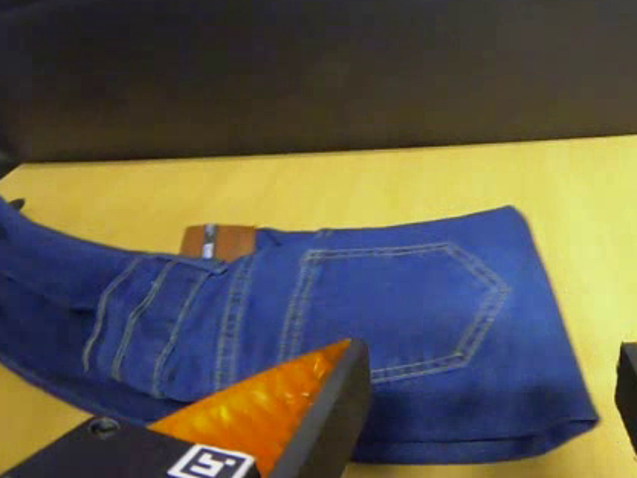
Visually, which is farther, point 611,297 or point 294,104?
point 294,104

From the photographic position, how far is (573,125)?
458 millimetres

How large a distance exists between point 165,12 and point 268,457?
18.73 inches

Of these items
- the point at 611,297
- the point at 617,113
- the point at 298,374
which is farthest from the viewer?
the point at 617,113

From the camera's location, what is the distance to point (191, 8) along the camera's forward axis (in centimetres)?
42.7

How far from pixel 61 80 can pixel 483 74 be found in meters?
0.52

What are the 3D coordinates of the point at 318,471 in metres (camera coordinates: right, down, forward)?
(-0.005, 0.063, 0.105)

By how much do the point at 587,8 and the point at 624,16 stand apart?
0.04 meters

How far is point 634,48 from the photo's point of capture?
36.3 cm

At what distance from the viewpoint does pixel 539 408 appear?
0.22 meters

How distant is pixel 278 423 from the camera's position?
0.11m

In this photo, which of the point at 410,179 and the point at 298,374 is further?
the point at 410,179

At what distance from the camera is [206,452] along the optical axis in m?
0.09

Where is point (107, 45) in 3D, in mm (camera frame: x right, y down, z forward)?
(-257, -224, 483)

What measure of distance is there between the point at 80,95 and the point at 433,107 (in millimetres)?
449

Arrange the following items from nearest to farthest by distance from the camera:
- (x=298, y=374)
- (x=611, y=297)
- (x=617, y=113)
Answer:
1. (x=298, y=374)
2. (x=611, y=297)
3. (x=617, y=113)

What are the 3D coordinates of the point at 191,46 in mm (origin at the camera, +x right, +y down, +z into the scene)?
(-145, -214, 467)

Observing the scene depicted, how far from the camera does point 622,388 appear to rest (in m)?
0.13

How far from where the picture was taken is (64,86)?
552 millimetres

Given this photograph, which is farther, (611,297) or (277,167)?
(277,167)

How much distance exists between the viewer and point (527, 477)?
0.21 m

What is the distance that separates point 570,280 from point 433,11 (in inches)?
11.43

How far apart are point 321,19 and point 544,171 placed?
0.28m
